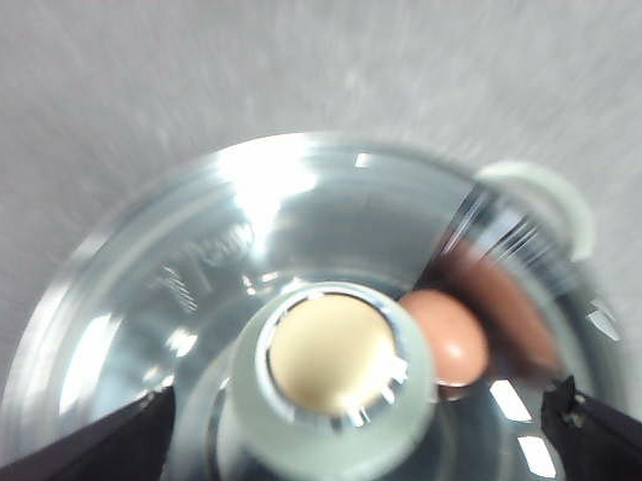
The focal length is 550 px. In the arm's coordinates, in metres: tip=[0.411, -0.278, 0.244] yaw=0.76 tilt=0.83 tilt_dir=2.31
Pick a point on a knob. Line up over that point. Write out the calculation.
Knob: at (331, 360)
Going straight down, the gripper lands at: (358, 445)
Gap right in the picture ≈ -0.008 m
Gap up in the picture ≈ 0.023 m
Picture right, in the arm's axes = (cos(yaw), sin(yaw)) = (cos(0.76), sin(0.76)) = (0.725, 0.689)
Picture up, in the arm's axes = (-sin(yaw), cos(yaw)) = (-0.689, 0.725)
Move = gap right · picture right + gap up · picture up = -0.008 · (0.725, 0.689) + 0.023 · (-0.689, 0.725) = (-0.022, 0.011) m
Target = tip + move = (0.411, -0.278) + (-0.022, 0.011) = (0.389, -0.267) m
Length of the move = √((-0.022)² + 0.011²) = 0.025 m
Already lined up (within 0.02 m)? 0.025 ≥ 0.02, so no
